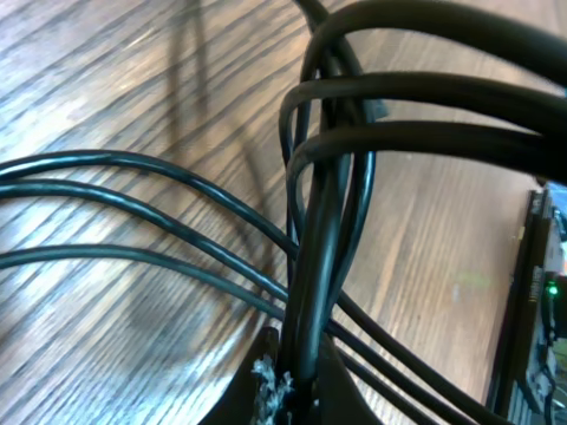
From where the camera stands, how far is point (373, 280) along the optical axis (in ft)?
0.711

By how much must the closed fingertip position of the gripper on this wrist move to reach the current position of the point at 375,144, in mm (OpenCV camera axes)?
(13, -46, -26)

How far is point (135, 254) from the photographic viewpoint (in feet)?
0.402

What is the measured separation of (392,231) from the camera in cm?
23.3

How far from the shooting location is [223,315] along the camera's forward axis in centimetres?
14.6

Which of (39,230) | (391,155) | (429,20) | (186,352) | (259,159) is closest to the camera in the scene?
(429,20)

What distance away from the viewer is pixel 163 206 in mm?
132

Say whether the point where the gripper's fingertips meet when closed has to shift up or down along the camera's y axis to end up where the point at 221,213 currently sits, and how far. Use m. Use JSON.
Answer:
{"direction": "up", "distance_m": 0.034}

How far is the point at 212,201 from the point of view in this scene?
0.478 ft

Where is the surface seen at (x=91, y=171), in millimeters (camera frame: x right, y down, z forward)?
(-57, -12, 117)

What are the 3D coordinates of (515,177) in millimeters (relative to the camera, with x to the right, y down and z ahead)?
(265, -40, 423)

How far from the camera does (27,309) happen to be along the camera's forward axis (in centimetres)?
10.4

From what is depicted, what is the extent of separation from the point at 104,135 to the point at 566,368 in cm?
44.3

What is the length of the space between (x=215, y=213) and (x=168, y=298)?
35 millimetres

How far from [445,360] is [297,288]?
245mm

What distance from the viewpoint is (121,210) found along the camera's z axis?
0.122 m

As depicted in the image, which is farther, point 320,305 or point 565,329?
point 565,329

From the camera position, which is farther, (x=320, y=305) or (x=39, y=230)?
(x=39, y=230)

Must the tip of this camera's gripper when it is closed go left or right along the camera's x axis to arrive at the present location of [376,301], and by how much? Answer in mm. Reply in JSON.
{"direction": "right", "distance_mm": 50}

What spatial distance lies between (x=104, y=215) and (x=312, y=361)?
0.079 metres

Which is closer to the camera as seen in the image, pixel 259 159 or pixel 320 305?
pixel 320 305

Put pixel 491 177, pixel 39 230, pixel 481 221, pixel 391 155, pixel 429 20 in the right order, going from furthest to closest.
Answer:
pixel 491 177
pixel 481 221
pixel 391 155
pixel 39 230
pixel 429 20

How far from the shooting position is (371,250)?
0.709 ft

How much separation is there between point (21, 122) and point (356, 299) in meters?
0.163

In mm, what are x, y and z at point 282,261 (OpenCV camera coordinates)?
(0, 21, 168)

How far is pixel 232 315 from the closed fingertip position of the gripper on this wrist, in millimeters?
59

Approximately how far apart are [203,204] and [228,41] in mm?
67
